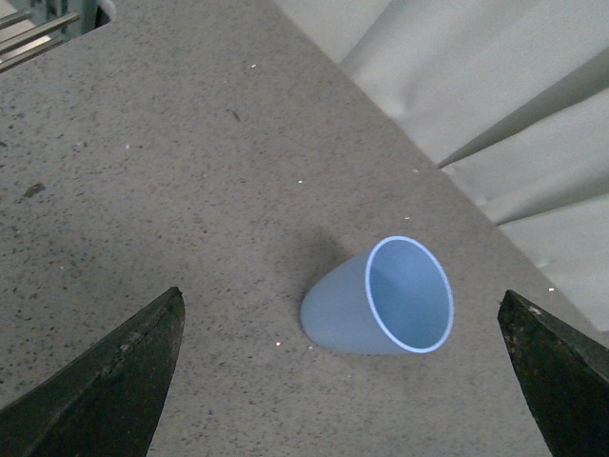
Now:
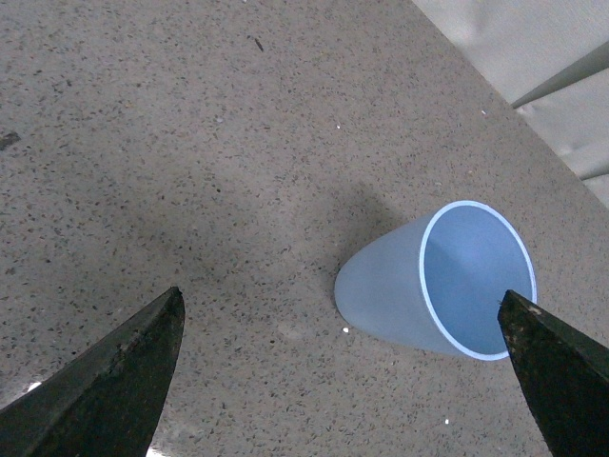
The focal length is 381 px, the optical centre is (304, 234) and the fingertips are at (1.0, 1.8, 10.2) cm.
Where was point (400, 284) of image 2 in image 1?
[353, 303]
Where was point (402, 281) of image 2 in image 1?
[354, 300]
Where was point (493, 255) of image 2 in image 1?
[423, 281]
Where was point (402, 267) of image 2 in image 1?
[353, 288]
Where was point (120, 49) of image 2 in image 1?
[126, 118]
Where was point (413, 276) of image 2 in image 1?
[361, 294]
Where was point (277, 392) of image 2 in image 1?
[255, 400]
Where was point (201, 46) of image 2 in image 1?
[190, 116]
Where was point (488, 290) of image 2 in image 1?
[421, 308]
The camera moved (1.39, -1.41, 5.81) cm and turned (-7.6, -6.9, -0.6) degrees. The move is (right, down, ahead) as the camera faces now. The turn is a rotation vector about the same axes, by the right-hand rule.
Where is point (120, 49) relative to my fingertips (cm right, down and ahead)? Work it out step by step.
In image 1: (126, 118)
Lens distortion: small
Corrected for the turn = (126, 118) rotated by (7.6, 6.9, 0.6) degrees = (173, 66)
Parallax in x = 173 - 120 = 53 px
Pixels from centre = 173 - 304 = -131 px
Depth = (focal length * move right - pixels from centre * move ahead) / parallax = (381 * 1.39 - (-131) * 5.81) / 53 = (529.59 - (-761.11)) / 53 = 1290.7 / 53 = 24.4 cm
Right of the camera: about -11.9 cm
Down from the camera: about -11.9 cm
Offset = (right, down, depth) - fingertips = (-11.9, -11.9, 24.4) - (1.0, 1.8, 10.2) = (-12.9, -13.7, 14.2) cm
Would closing now pinch that exact spot? no
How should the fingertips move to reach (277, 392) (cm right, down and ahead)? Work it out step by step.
In image 1: (255, 400)
Lens distortion: small
Corrected for the turn = (255, 400) rotated by (7.6, 6.9, 0.6) degrees = (301, 341)
Parallax in y = 341 - 392 = -51 px
Pixels from centre = 341 - 234 = 107 px
Depth = (focal length * move down - pixels from centre * move ahead) / parallax = (381 * (-1.41) - 107 * 5.81) / (-51) = (-537.21 - 621.67) / (-51) = -1158.88 / (-51) = 22.7 cm
Right of the camera = (x - centre x) * depth / focal length = (277 - 304) * 22.7 / 381 = -1.6 cm
Down from the camera = (y - centre y) * depth / focal length = (392 - 234) * 22.7 / 381 = 9.4 cm
Offset = (right, down, depth) - fingertips = (-1.6, 9.4, 22.7) - (1.0, 1.8, 10.2) = (-2.6, 7.6, 12.5) cm
Would closing now pinch that exact spot? no
